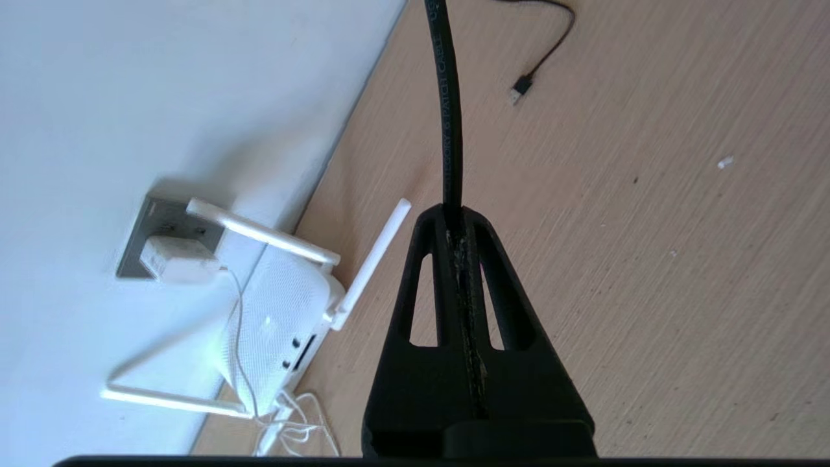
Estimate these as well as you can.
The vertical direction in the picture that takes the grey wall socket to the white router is down.
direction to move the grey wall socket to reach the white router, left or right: right
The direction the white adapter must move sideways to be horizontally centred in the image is right.
